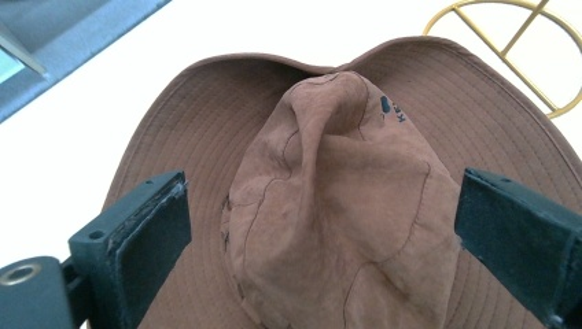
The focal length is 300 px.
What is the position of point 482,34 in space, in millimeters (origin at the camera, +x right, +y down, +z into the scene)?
(200, -136, 309)

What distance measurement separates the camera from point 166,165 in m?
0.268

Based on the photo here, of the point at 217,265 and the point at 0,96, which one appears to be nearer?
the point at 217,265

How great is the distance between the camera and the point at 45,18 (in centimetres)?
127.6

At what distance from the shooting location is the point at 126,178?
0.818ft

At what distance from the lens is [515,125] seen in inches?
9.99

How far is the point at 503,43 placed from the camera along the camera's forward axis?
302mm

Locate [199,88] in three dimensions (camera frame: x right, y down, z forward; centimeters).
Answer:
(-8.0, -6.7, 26.1)

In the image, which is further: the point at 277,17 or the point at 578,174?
the point at 277,17

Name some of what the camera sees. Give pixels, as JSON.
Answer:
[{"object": "crown", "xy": [336, 206]}]

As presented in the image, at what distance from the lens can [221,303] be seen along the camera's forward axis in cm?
23.1

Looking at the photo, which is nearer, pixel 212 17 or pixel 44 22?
pixel 212 17

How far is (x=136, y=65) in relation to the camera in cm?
33.9

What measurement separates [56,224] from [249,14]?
29.8 cm

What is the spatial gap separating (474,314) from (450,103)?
17.3 centimetres

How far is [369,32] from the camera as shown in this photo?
1.066 feet

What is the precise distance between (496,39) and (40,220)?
482 millimetres
